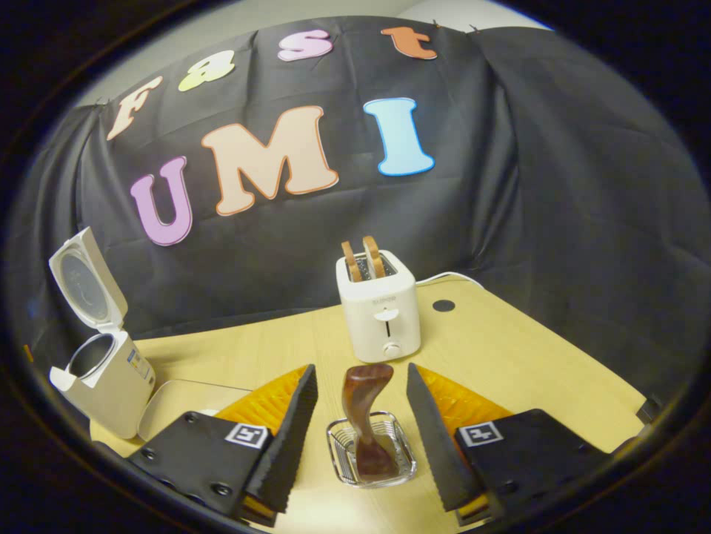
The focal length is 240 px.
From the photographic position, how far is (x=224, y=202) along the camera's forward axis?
580 mm

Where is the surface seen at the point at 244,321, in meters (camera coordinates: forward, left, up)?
(0.707, 0.372, -0.202)

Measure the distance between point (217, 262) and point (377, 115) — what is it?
26.56 inches

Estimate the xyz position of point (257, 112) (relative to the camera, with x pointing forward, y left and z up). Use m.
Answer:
(0.500, 0.289, 0.506)

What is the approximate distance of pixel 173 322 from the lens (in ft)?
2.167

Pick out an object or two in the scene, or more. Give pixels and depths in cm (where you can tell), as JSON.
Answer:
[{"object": "white toaster", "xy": [380, 311], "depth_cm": 34.0}, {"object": "dark wooden spoon", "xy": [365, 415]}, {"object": "wire chopstick holder", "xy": [402, 463]}, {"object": "cooker", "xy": [106, 377]}]

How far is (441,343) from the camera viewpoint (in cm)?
41.5

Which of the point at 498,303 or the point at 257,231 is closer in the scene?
the point at 498,303

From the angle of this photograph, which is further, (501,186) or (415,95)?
(501,186)

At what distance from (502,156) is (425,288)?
1.853 feet

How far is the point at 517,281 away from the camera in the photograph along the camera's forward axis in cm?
73.7

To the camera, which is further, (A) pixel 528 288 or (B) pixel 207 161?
(A) pixel 528 288

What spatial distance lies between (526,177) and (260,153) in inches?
33.29

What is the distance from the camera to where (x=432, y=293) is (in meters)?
0.605

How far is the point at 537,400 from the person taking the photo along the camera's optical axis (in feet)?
0.716

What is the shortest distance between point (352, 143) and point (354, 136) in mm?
27

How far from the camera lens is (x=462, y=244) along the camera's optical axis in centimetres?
69.3

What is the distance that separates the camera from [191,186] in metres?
0.547
